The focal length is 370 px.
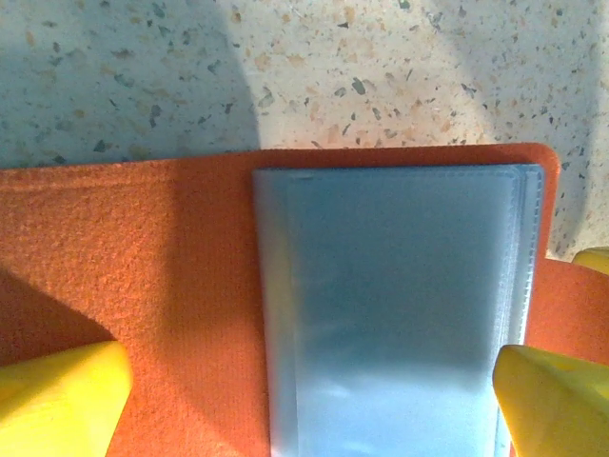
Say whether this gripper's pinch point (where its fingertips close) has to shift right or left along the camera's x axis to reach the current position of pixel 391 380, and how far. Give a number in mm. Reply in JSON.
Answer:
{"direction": "right", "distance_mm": 22}

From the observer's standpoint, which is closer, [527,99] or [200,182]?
[200,182]

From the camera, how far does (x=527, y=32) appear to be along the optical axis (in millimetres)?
122

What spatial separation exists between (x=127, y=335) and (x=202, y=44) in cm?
7.4

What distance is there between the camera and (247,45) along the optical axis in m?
0.090

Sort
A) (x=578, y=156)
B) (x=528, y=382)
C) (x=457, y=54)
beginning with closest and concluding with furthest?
1. (x=528, y=382)
2. (x=457, y=54)
3. (x=578, y=156)

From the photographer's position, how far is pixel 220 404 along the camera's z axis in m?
0.107

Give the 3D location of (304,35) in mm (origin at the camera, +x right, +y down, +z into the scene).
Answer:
(0, -49, 94)

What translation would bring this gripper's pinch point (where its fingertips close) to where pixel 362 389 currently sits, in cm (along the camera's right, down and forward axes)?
(1.4, 1.0, 0.7)

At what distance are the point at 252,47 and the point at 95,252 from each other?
0.204 ft

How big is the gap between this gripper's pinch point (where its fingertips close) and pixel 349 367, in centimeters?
1.3

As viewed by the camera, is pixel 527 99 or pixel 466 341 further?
pixel 527 99

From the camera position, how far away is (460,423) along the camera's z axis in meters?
0.103

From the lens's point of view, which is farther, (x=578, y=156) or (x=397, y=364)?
(x=578, y=156)

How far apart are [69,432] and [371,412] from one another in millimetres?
72

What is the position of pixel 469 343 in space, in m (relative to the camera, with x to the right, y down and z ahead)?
(0.044, 0.030, 0.097)

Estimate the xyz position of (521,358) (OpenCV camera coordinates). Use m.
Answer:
(0.048, 0.029, 0.082)

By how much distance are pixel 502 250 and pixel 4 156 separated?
0.379ft

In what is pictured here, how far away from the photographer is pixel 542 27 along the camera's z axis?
12.4 cm

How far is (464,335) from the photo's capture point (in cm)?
9.6

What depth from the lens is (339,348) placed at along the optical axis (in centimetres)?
9.8

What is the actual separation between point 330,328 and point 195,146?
58 millimetres

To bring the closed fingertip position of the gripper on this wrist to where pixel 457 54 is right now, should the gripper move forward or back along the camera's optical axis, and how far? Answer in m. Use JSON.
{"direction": "forward", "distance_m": 0.020}

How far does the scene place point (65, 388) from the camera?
0.071 metres

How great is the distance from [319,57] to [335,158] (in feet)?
0.087

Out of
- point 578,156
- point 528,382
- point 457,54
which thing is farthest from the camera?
point 578,156

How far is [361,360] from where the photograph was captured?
98 mm
